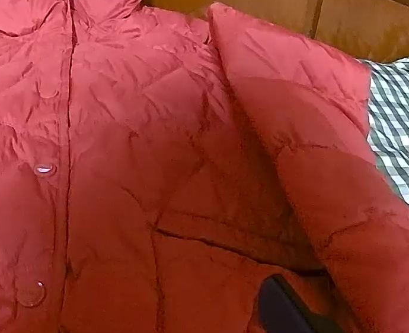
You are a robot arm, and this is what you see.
Query: Which of the two, the orange jacket located at (106, 195) or the spot at (375, 79), is further from the camera?
Result: The spot at (375, 79)
Query: Estimate the camera's range to the spot at (101, 313). Report lengths in inches.
Result: Around 6.3 inches
Query: Where along the depth axis is the spot at (138, 322), counting from the camera in inches?
Result: Around 6.2 inches
Query: Between the spot at (89, 66) and the spot at (184, 218), which is nearer the lens?
Result: The spot at (184, 218)
Query: depth of the spot at (390, 222)
Report lengths in inches.
Result: Around 7.0 inches
